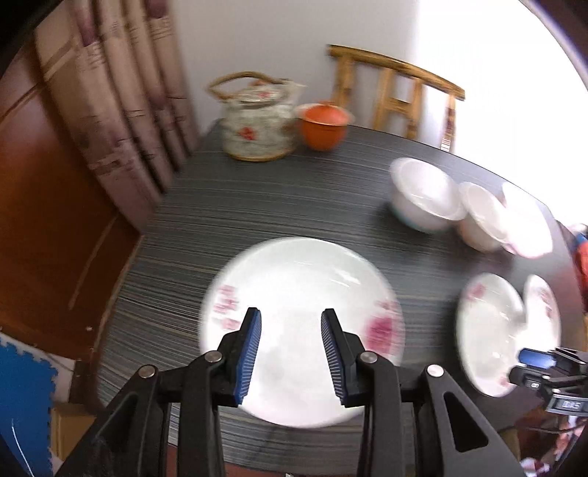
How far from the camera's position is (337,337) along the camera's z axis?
86 mm

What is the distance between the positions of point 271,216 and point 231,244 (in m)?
0.064

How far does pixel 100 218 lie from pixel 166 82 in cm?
52.9

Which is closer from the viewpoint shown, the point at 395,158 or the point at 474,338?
the point at 474,338

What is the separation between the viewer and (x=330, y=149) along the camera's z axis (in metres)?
0.371

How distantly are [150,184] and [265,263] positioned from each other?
623 mm

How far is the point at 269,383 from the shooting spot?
17.8 centimetres

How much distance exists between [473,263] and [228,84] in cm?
79.3

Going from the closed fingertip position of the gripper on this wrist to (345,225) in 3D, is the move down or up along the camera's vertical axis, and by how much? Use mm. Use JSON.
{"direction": "up", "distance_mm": 71}

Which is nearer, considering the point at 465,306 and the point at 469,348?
the point at 469,348

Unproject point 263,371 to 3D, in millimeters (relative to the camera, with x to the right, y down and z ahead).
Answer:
(-24, 109, 185)

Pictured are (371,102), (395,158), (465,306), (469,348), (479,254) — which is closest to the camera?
(469,348)

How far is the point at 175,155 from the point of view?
2.261 feet

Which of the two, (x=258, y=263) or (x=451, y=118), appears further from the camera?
(x=451, y=118)

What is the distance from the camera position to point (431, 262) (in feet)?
0.878

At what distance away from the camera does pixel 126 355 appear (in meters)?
0.195

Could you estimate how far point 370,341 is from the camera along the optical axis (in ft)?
0.651

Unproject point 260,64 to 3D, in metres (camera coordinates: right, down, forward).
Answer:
(-0.088, -0.549, 0.481)

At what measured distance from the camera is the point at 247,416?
6.98 inches

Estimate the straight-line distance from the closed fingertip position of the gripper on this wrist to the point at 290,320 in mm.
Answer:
89

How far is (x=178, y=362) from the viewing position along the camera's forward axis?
0.656ft

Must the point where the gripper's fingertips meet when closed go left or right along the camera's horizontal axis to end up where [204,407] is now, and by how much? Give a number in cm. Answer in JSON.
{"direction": "left", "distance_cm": 2.5}

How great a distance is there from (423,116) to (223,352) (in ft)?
2.481

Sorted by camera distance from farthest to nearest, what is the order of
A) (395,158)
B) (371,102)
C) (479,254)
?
(371,102)
(395,158)
(479,254)

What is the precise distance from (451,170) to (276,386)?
52.1 centimetres

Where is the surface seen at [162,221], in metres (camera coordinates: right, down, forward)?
(-0.186, -0.046, 0.290)

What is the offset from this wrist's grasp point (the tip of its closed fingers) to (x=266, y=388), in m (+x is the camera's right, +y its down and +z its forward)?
(-0.021, 0.085, 0.042)
